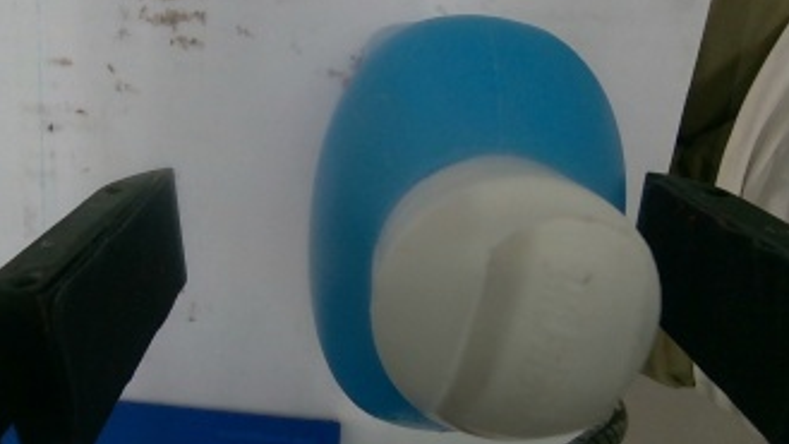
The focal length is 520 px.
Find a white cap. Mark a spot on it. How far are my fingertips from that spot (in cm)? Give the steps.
Where the fingertips would meet: at (397, 195), depth ≈ 11.4 cm
White cap: at (516, 301), depth ≈ 5.2 cm
Ahead = object depth - fingertip depth = 5.2 - 11.4 = -6.2 cm
Right of the fingertips ≈ 0.7 cm
Down from the fingertips ≈ 0.7 cm
Total distance = sqrt(ahead^2 + right^2 + down^2) = sqrt((-6.2)^2 + 0.7^2 + 0.7^2) = 6.3 cm
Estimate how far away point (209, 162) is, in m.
0.243
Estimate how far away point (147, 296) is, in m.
0.082
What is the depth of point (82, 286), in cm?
6.4
